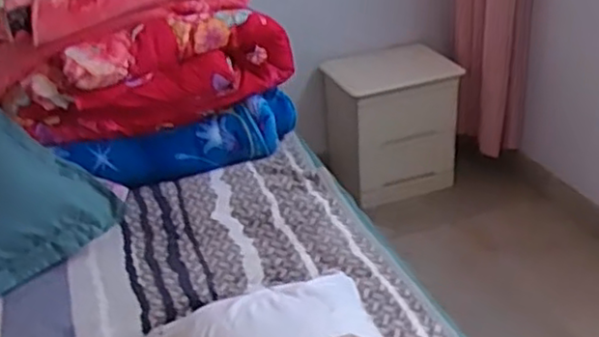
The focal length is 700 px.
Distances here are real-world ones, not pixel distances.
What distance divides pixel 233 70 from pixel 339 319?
2.714 ft

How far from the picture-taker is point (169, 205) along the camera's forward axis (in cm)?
159.5

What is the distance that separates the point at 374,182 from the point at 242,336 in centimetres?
145.8

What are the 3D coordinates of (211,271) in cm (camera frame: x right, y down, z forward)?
(-17.4, 20.4, 137.6)

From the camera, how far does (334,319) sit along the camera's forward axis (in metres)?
1.072

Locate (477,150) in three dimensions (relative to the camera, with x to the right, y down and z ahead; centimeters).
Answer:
(66.9, -6.8, 263.2)

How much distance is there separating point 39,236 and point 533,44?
1.738 meters

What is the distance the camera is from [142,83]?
5.415ft

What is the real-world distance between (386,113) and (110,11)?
1.042 m

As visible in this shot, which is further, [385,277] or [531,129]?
[531,129]

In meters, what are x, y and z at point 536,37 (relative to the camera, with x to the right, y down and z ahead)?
(0.793, -0.438, 2.364)

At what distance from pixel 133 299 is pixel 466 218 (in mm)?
1584

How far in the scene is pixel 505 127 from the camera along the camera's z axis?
2.551 m

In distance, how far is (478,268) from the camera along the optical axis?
7.637ft

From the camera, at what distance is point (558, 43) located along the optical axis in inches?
90.38

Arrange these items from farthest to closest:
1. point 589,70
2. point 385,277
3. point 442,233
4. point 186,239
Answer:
point 442,233 → point 589,70 → point 186,239 → point 385,277

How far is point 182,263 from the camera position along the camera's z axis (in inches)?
55.13

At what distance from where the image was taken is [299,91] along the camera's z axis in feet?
8.538

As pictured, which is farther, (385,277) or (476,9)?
(476,9)

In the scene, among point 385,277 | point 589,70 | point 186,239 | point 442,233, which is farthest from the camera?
point 442,233

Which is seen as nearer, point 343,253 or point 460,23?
point 343,253

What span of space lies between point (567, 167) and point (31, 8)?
172.9 centimetres

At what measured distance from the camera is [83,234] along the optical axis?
1.437m
